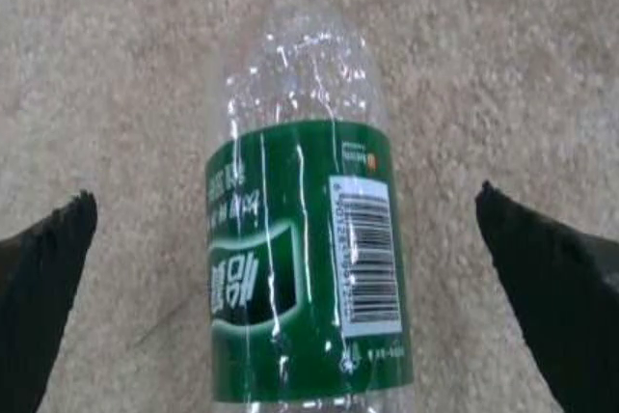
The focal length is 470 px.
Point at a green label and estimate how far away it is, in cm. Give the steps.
Pixel: (307, 269)
Endpoints: (209, 266), (400, 254)
Size in the image = √((400 - 209)² + (266 - 254)²) = 191 px
True size ≈ 5.3 cm
Depth = focal length · true size / size in the image = 470 · 5.3 / 191 = 13.0 cm
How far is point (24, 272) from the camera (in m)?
0.09
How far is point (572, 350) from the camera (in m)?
0.09
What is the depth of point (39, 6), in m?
0.23
